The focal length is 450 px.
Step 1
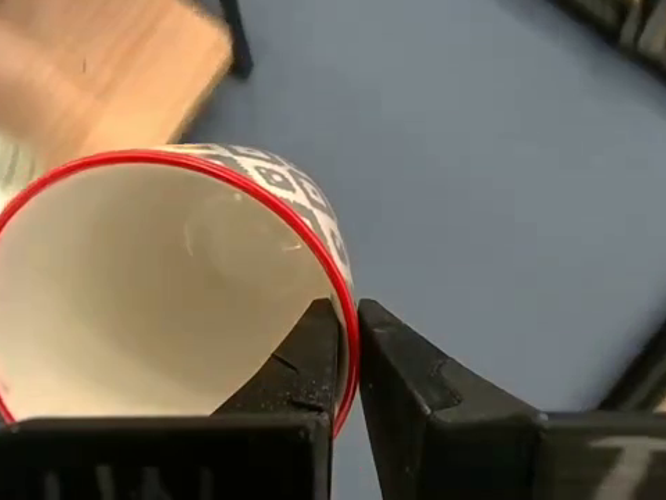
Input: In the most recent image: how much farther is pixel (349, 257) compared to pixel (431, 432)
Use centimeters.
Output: About 24.7 cm further away.
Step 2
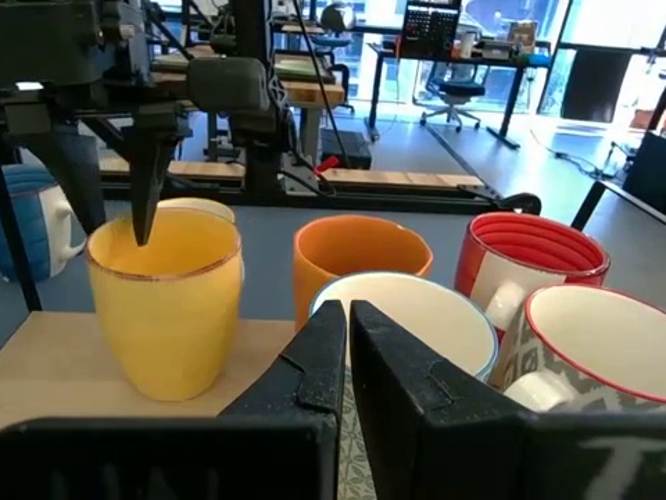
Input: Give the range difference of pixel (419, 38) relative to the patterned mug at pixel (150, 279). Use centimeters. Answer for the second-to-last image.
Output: Depth difference is 16.2 cm.
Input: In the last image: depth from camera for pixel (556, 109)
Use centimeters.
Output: 411.5 cm or so.
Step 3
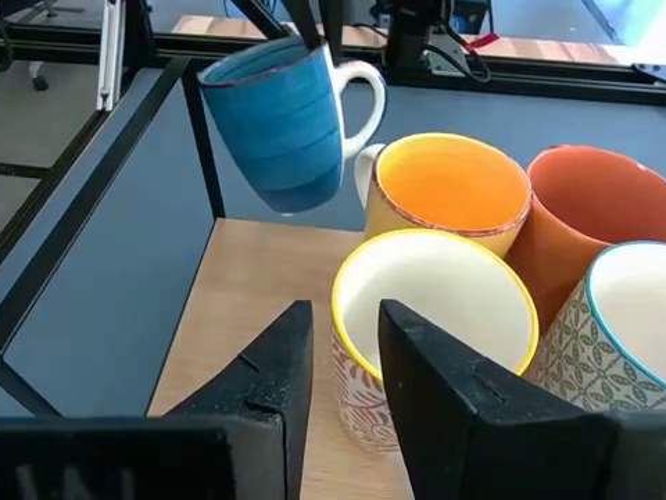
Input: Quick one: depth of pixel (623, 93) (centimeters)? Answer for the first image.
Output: Roughly 29.0 cm.
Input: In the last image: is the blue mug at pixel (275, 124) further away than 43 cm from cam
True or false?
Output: false
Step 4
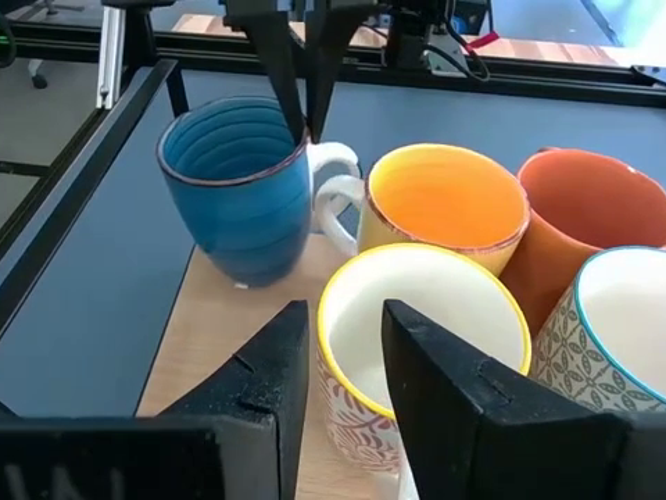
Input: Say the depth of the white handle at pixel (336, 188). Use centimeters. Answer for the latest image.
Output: Approximately 27.7 cm.
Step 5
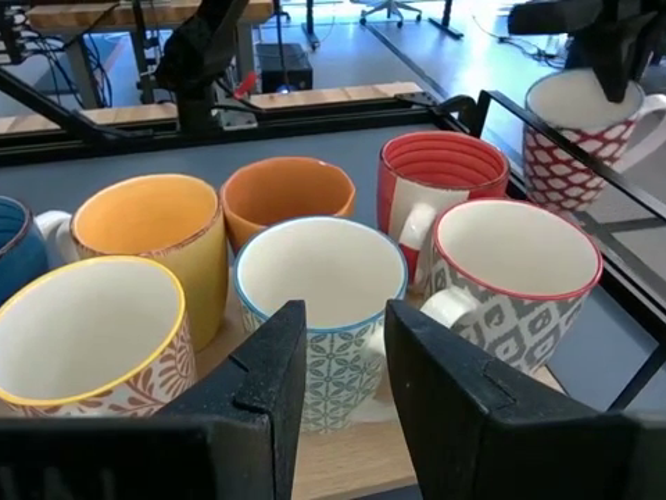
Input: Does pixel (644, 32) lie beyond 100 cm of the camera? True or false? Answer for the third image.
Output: true
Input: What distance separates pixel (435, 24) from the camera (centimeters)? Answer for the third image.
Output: Maybe 55.8 cm.
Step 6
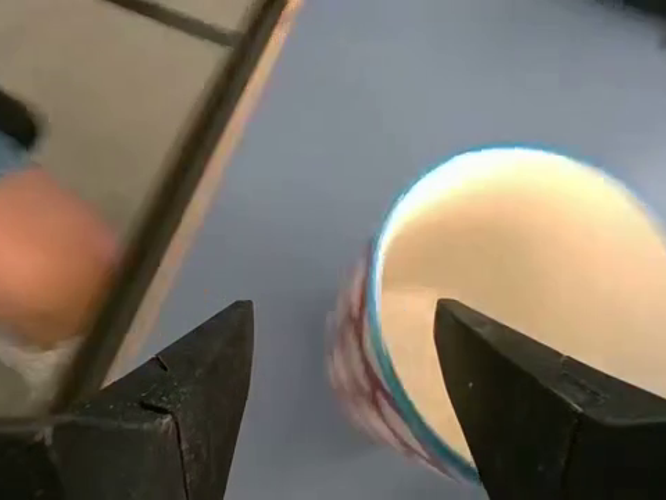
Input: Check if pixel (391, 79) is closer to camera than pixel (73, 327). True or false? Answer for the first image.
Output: false
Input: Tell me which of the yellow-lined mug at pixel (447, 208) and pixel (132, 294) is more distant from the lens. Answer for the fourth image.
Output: Farther: pixel (132, 294)
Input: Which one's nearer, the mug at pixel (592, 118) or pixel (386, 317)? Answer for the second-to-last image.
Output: It's pixel (386, 317).
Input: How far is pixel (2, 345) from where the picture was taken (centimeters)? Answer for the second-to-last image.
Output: Pixel (2, 345) sits about 18.5 cm away.
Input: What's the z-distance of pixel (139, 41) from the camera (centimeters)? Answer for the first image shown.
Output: About 26.5 cm.
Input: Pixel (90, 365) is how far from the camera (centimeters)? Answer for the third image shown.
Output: Roughly 31.1 cm from the viewpoint.
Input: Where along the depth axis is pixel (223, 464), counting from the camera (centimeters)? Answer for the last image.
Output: Roughly 8.2 cm.
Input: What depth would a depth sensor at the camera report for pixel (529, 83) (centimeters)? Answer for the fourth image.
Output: The camera is 58.1 cm from pixel (529, 83).
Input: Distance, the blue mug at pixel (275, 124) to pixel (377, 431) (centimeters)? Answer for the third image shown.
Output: I'd say 18.2 cm.
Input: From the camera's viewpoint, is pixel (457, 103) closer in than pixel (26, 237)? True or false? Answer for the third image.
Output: false
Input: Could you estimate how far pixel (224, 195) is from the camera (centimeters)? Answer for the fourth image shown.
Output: That's 23.6 cm.
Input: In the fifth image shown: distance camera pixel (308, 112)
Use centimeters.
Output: Somewhere near 68.5 cm.
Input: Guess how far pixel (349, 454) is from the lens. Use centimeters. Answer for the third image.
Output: Around 24.6 cm.
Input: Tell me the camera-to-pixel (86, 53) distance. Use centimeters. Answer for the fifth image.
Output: That's 145.5 cm.
